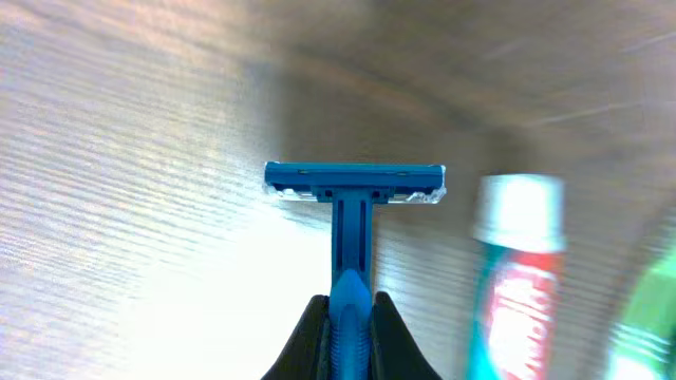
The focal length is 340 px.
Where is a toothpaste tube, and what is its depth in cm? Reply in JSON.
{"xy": [518, 230], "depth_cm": 12.4}
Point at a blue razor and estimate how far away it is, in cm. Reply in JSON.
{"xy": [353, 185], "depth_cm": 8.7}
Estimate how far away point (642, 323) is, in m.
0.149
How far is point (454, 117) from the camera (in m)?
0.137
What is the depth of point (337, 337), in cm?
7.7
